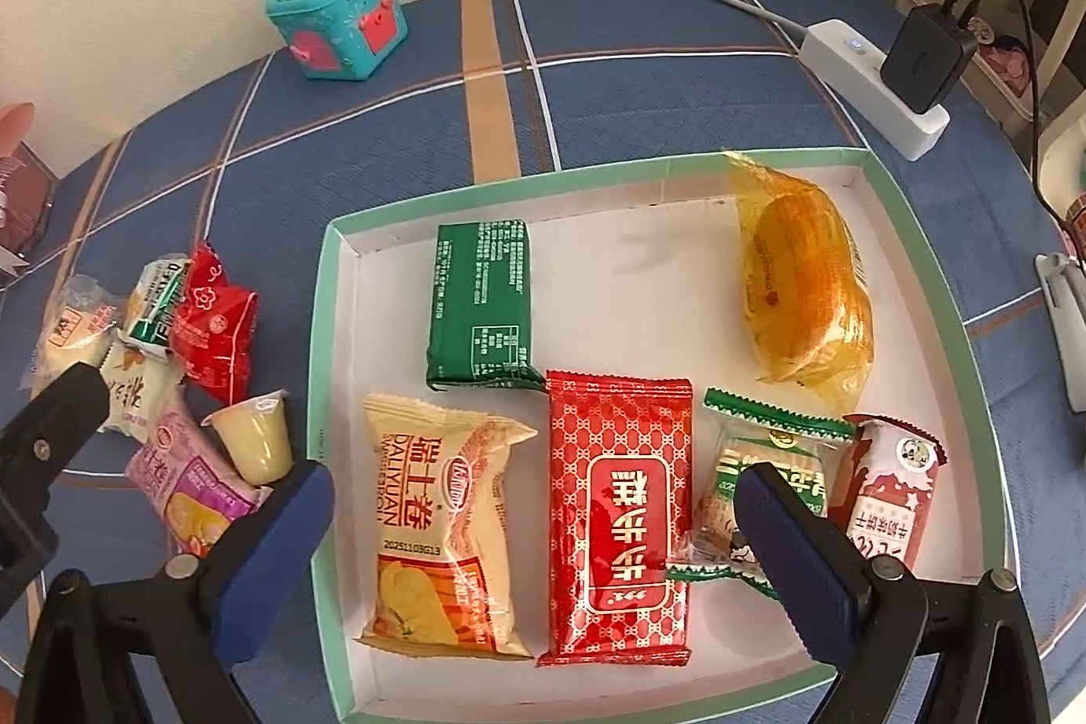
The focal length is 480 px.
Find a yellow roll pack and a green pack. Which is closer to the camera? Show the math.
Yellow roll pack: at (443, 516), depth ≈ 14.6 cm
Green pack: at (480, 303), depth ≈ 19.2 cm
Comparison: 14.6 < 19.2
Answer: yellow roll pack
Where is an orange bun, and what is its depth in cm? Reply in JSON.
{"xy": [805, 280], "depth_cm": 16.3}
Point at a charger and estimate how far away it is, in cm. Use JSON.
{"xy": [892, 83], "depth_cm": 21.4}
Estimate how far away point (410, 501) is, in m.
0.151
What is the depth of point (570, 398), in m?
0.180
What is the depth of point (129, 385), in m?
0.209
